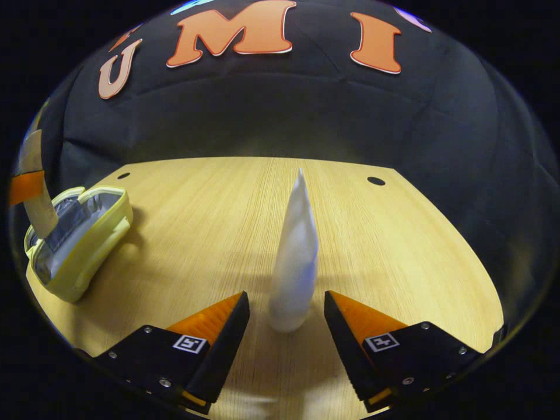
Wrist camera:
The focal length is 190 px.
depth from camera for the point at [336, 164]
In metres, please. I'd say 0.560 m.
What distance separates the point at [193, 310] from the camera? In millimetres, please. That's 176 mm.
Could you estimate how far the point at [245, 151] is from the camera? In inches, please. I'd estimate 22.4 in.
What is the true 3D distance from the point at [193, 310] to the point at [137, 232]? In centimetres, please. Around 22.3 cm, point to point.
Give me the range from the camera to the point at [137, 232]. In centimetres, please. About 28.5 cm from the camera.
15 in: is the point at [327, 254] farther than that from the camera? no
